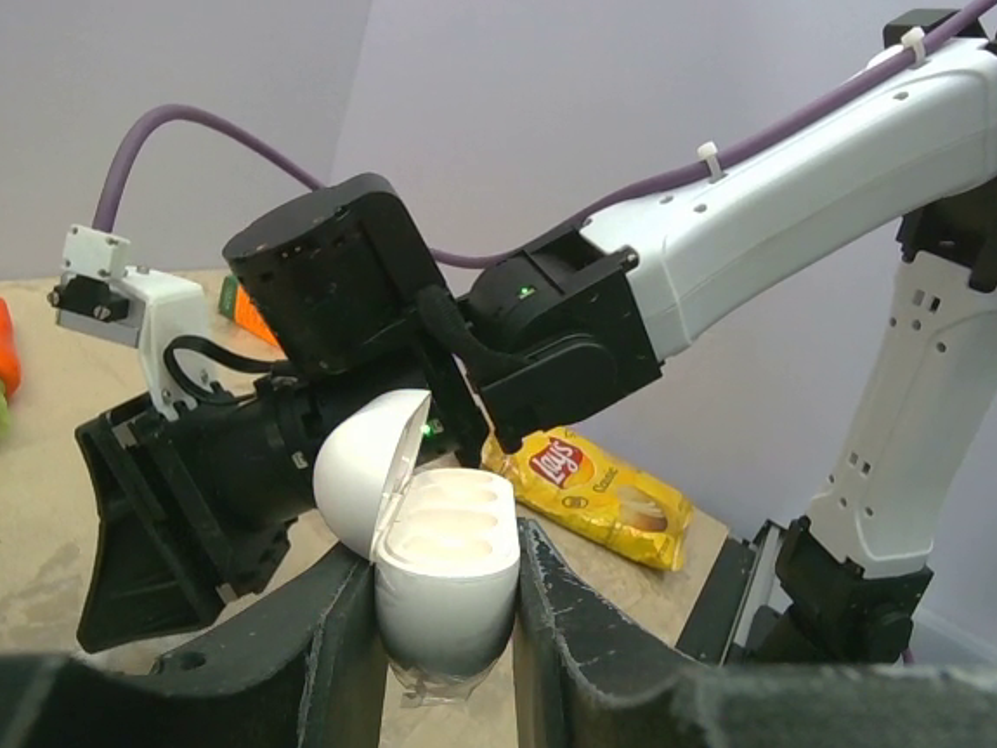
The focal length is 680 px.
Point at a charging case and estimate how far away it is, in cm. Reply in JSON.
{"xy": [434, 528], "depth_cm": 11.5}
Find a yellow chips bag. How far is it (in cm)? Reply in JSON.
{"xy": [566, 476], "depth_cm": 67.7}
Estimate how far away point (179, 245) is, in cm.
81.5
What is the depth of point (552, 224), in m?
0.824
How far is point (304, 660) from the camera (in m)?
0.073
